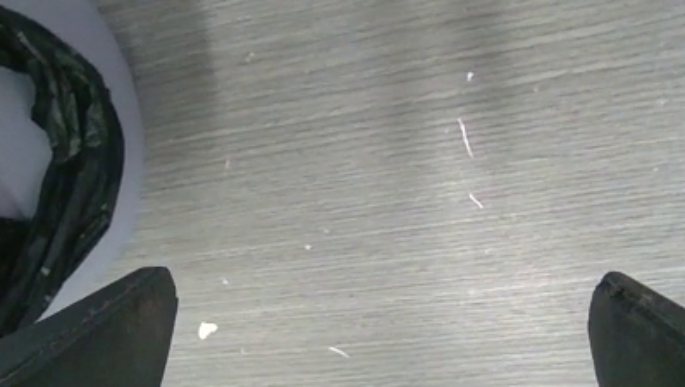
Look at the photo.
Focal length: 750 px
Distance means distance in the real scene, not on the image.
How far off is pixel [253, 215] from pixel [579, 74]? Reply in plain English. The distance from pixel [579, 74] to pixel [253, 215] is 153 millimeters.
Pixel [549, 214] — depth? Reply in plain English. The distance between the lens and pixel [549, 214] is 301 millimeters.
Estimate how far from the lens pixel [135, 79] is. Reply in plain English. The distance from the camera to pixel [135, 79] comes out to 339 millimeters.
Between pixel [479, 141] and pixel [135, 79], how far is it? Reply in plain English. Pixel [479, 141] lies at a distance from pixel [135, 79] of about 156 millimeters.
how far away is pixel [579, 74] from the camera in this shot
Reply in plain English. The distance between the lens and pixel [579, 74] is 286 millimeters.
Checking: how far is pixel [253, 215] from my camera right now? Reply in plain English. Pixel [253, 215] sits 338 millimeters from the camera.
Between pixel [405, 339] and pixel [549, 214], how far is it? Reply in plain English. Taking depth into account, pixel [549, 214] and pixel [405, 339] are 86 millimeters apart.
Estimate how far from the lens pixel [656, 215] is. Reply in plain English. The estimated depth of pixel [656, 215] from the camera is 289 millimeters.
